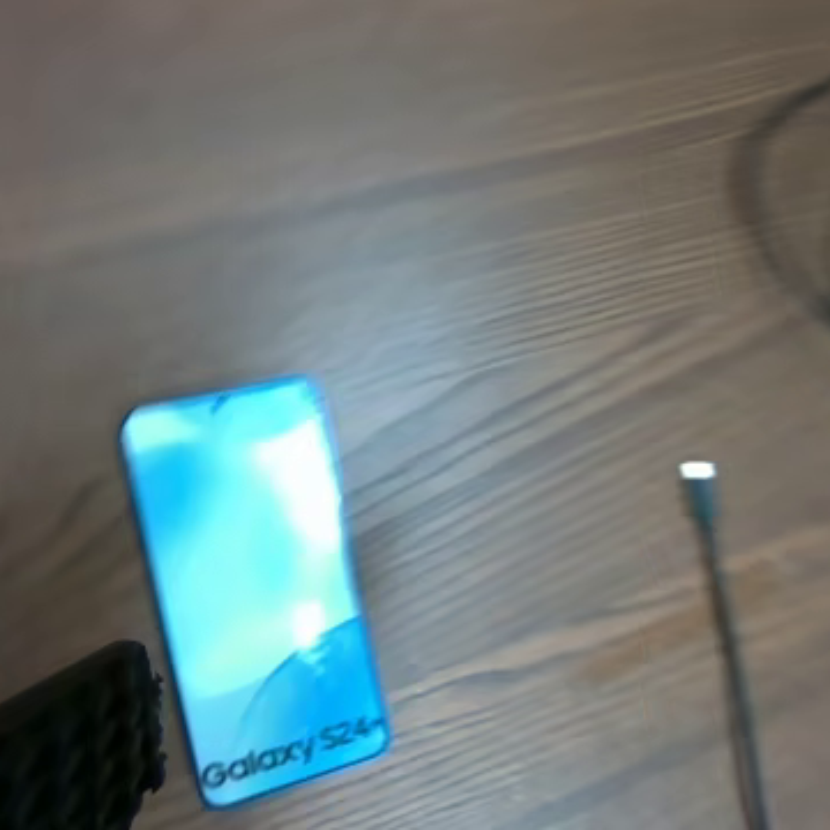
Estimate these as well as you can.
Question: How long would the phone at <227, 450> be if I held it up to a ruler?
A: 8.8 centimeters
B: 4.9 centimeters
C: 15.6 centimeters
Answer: C

